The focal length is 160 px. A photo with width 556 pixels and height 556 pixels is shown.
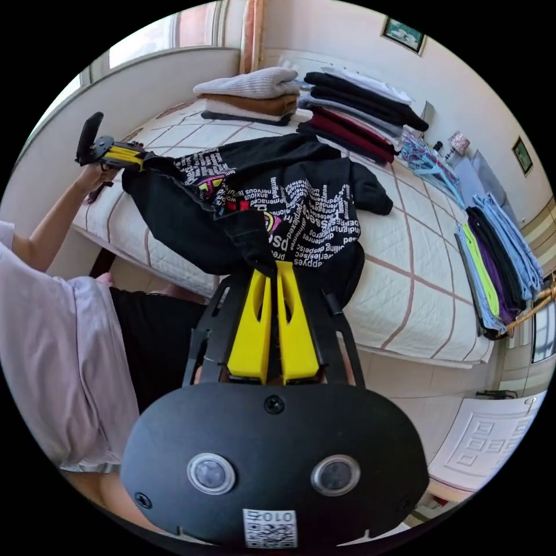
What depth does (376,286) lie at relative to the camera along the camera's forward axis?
25.1 cm

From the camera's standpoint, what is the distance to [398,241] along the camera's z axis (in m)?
0.283

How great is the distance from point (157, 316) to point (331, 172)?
0.433 meters

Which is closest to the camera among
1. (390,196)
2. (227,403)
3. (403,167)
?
(227,403)

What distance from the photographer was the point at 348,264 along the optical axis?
231 millimetres

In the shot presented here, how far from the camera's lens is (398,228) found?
11.63 inches

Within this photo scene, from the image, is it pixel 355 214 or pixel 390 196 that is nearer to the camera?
pixel 355 214

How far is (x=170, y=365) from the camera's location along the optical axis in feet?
0.687

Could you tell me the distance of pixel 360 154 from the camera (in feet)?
1.258

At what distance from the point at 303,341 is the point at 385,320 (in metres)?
0.260

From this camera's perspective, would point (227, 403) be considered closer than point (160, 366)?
Yes

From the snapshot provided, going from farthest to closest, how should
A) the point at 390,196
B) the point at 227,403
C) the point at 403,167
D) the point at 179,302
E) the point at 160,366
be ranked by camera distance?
1. the point at 403,167
2. the point at 390,196
3. the point at 179,302
4. the point at 160,366
5. the point at 227,403

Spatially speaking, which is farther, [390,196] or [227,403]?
[390,196]

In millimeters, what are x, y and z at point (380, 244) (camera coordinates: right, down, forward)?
(202, -76, 274)

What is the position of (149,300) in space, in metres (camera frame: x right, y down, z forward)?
(-0.236, 0.031, 0.246)

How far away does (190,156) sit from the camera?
0.959 ft

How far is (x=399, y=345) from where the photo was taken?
27.3 cm

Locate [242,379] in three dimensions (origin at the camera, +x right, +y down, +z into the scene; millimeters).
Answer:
(-14, 39, 59)

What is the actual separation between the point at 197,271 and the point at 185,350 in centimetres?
13.5

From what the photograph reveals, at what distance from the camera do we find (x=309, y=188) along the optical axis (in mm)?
263

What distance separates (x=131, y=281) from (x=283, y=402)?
1.139m

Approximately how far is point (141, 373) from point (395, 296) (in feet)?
1.506

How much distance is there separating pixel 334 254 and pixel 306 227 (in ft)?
0.200
